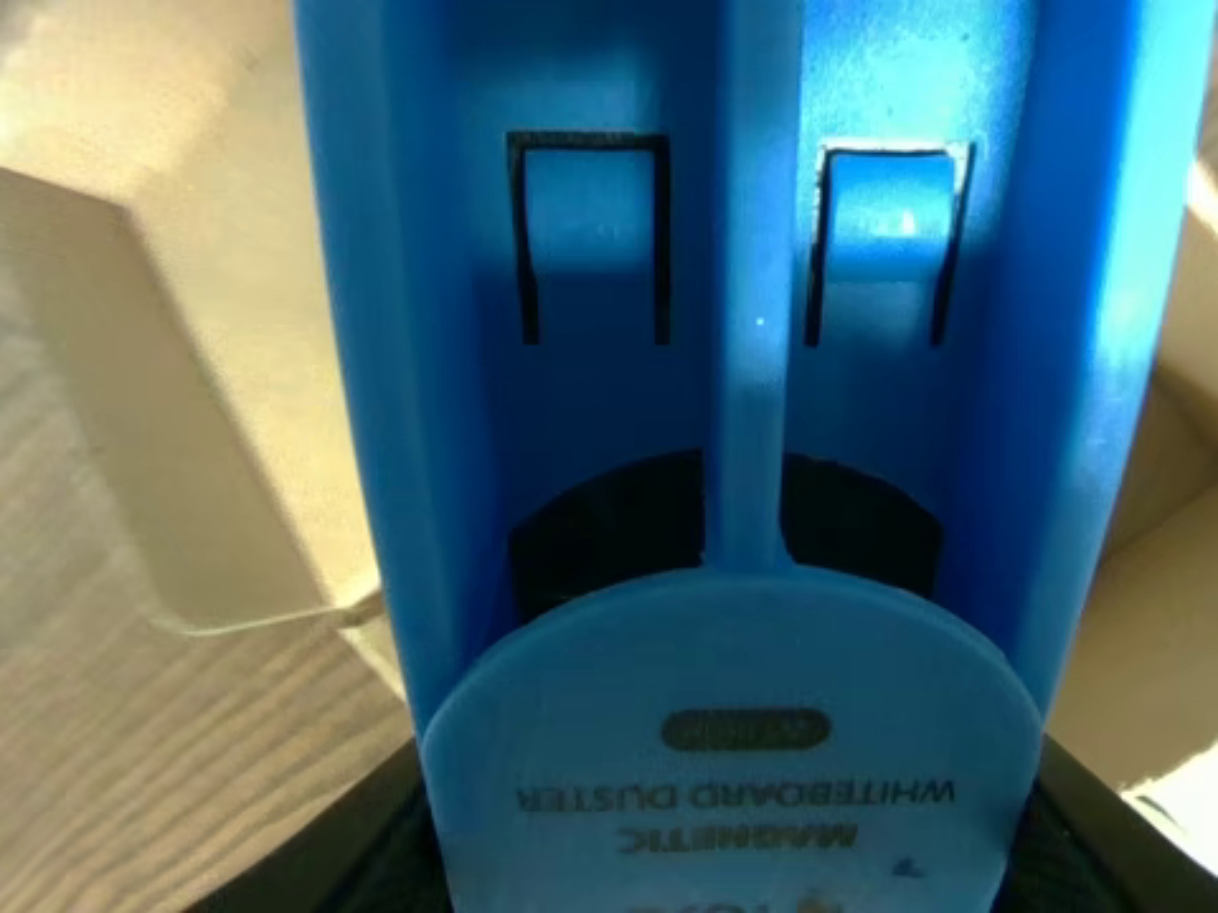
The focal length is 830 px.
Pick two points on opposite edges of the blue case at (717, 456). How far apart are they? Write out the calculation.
True span ≈ 5.7 cm
Endpoints: (361, 456), (1125, 456)
Span in pixels = 1125 − 361 = 764 px
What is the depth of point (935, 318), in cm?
6.8
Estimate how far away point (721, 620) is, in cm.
6.1
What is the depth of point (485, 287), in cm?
6.7
